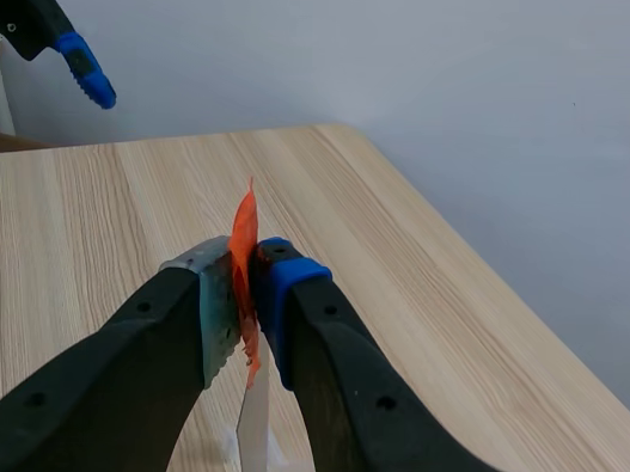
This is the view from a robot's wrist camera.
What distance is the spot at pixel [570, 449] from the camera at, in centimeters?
About 43.6 cm.
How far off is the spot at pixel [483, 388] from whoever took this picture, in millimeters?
About 468 mm.
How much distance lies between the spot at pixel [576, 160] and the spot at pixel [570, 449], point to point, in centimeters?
About 51.8 cm.
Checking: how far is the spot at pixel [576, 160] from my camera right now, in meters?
About 0.789 m.
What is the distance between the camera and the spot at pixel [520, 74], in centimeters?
About 71.8 cm.
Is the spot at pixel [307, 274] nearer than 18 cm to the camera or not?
Yes.
